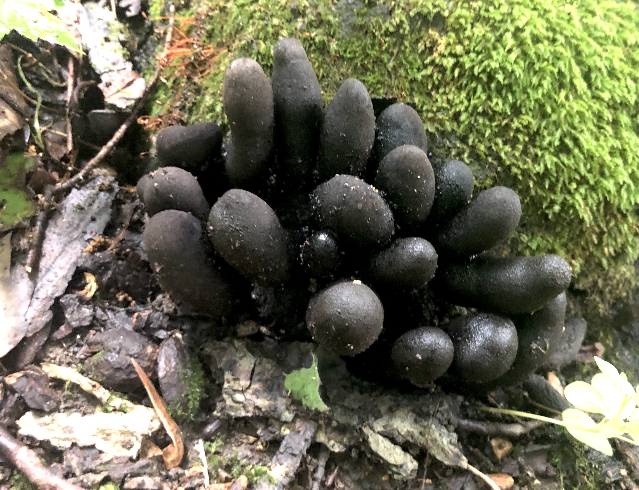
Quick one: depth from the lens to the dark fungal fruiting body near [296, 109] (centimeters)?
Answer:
about 17cm
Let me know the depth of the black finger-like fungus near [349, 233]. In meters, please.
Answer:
about 0.16m
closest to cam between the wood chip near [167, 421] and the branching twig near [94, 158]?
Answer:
the wood chip
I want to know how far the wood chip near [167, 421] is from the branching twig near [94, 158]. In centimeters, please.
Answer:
about 10cm
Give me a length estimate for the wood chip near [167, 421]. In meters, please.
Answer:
about 0.04m
